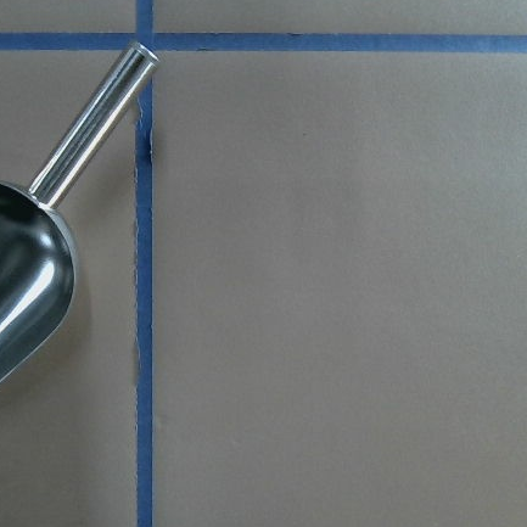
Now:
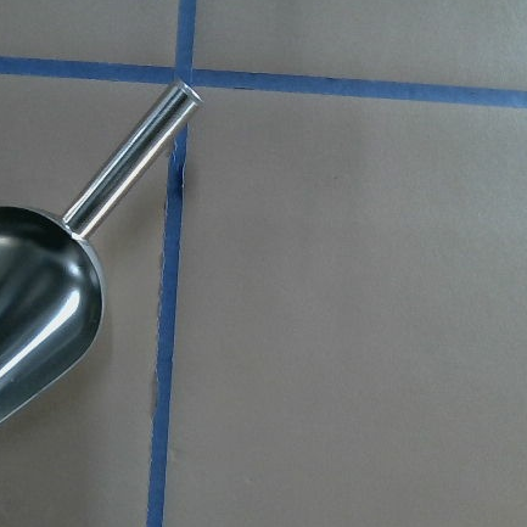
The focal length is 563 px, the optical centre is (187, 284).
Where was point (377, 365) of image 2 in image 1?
[357, 321]
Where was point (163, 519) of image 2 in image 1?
[153, 485]
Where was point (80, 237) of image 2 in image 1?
[48, 207]
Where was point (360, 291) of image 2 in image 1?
[336, 248]
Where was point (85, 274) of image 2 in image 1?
[57, 244]
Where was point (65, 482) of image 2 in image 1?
[53, 454]
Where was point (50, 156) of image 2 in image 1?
[16, 130]
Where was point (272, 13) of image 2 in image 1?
out of view
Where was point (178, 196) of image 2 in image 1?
[147, 162]
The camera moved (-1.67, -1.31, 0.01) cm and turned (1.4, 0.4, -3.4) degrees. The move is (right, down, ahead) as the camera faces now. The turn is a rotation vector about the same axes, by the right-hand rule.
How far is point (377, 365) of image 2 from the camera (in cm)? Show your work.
Same point in image 1: (357, 321)
Lens distortion: small
With the camera's turn undone = (357, 321) rotated by (-1.4, -0.4, 3.4) degrees = (350, 345)
Parallax in x = 350 - 377 = -27 px
Pixels from centre = 350 - 187 = 163 px
Depth = (focal length · move right - pixels from centre · move ahead) / parallax = (563 · (-1.67) - 163 · 0.01) / (-27) = (-940.21 - 1.63) / (-27) = -941.84 / (-27) = 34.9 cm
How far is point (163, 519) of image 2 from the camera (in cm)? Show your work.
Same point in image 1: (153, 485)
Lens distortion: small
With the camera's turn undone = (153, 485) rotated by (-1.4, -0.4, 3.4) degrees = (136, 498)
Parallax in x = 136 - 163 = -27 px
Pixels from centre = 136 - 187 = -51 px
Depth = (focal length · move right - pixels from centre · move ahead) / parallax = (563 · (-1.67) - (-51) · 0.01) / (-27) = (-940.21 - (-0.51)) / (-27) = -939.7 / (-27) = 34.8 cm
